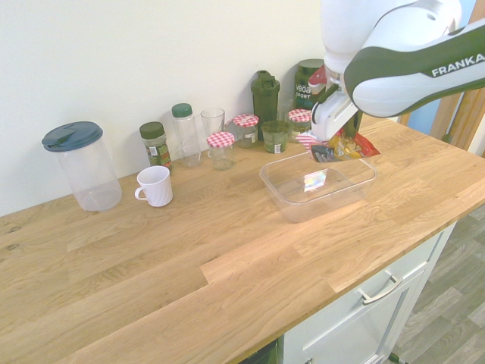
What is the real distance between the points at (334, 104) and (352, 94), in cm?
13.1
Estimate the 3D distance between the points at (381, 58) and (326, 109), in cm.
17.6
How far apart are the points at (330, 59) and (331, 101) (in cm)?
6.9
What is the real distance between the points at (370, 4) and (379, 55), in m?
0.094
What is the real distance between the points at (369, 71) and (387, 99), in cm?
4.0
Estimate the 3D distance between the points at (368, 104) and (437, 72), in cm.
8.1
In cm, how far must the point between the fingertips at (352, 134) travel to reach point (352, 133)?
2.8
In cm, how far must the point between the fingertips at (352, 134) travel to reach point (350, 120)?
7.7
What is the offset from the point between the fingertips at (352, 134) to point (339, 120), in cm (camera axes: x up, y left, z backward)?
0.8, 6.6, 11.8
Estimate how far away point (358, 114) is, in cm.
60.3
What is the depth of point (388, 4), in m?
0.377
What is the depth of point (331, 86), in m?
0.509
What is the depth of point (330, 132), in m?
0.554
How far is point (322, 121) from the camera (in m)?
0.522
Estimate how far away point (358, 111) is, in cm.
59.9
